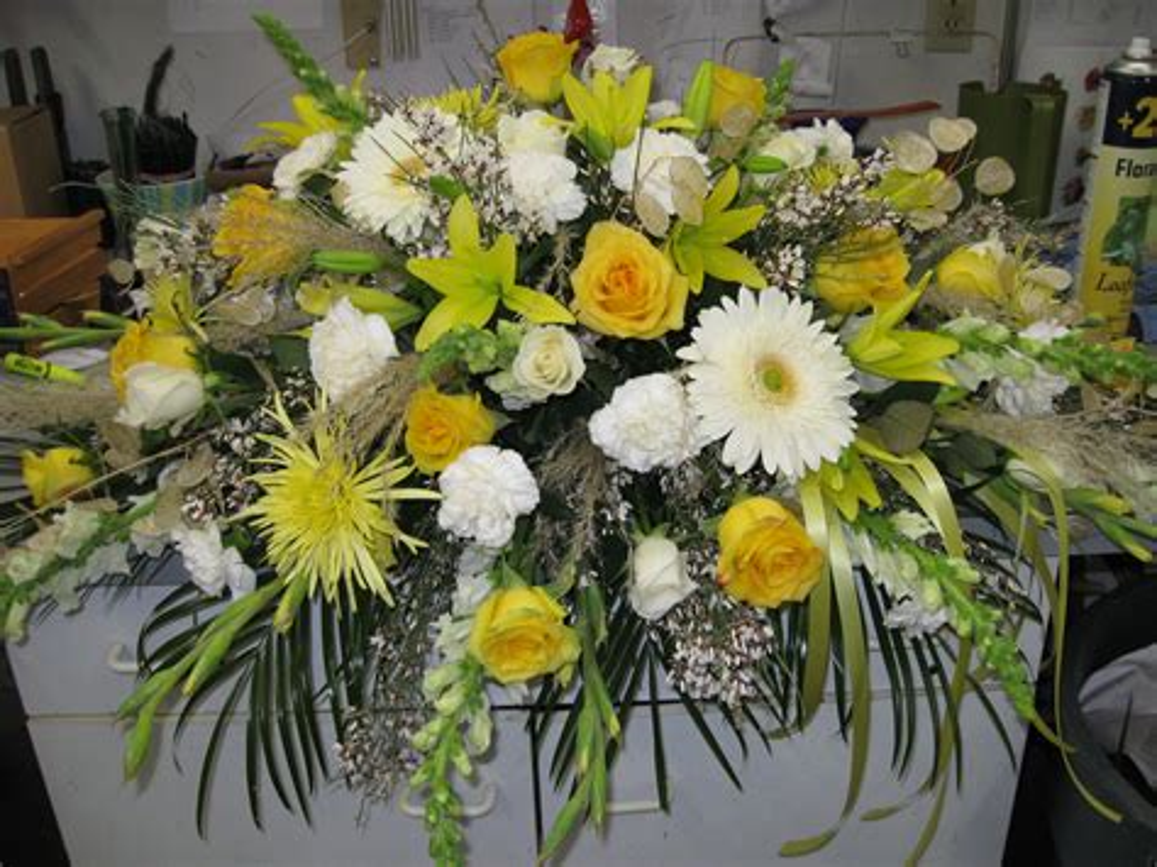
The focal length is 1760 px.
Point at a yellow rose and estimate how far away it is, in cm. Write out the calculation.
Location: (626, 284)
Opposite edges: (587, 235), (670, 328)
Span in the image = √((670 - 587)² + (328 - 235)²) = 125 px
True span ≈ 8.0 cm
Depth = focal length · true span / span in the image = 1760 · 8.0 / 125 = 112.6 cm
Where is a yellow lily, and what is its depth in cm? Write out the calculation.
Location: (477, 282)
Opposite edges: (411, 260), (572, 321)
Span in the image = √((572 - 411)² + (321 - 260)²) = 172 px
True span ≈ 11.2 cm
Depth = focal length · true span / span in the image = 1760 · 11.2 / 172 = 114.6 cm
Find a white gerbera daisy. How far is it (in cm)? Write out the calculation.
Location: (770, 384)
Opposite edges: (723, 299), (818, 465)
Span in the image = √((818 - 723)² + (465 - 299)²) = 191 px
True span ≈ 12.2 cm
Depth = focal length · true span / span in the image = 1760 · 12.2 / 191 = 112.4 cm
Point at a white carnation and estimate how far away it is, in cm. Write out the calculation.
Location: (350, 350)
Opposite edges: (328, 391), (369, 313)
Span in the image = √((369 - 328)² + (391 - 313)²) = 88 px
True span ≈ 5.8 cm
Depth = focal length · true span / span in the image = 1760 · 5.8 / 88 = 116.0 cm
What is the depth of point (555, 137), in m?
1.208
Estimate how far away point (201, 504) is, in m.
1.192
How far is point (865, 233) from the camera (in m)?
1.226
